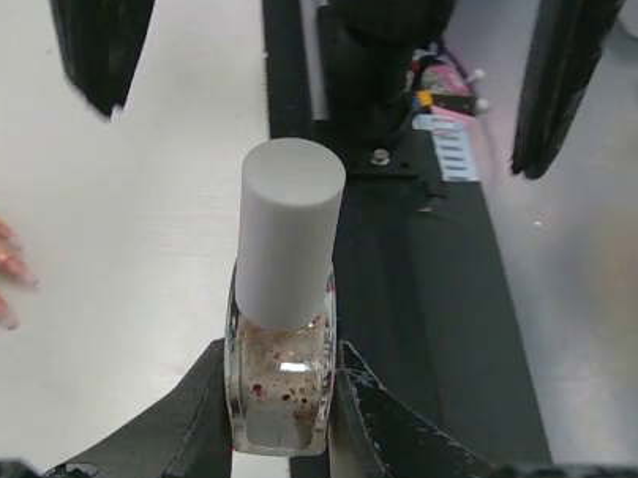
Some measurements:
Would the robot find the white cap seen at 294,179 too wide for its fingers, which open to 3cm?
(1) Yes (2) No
(2)

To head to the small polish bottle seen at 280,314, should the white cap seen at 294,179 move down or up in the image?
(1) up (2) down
(2)

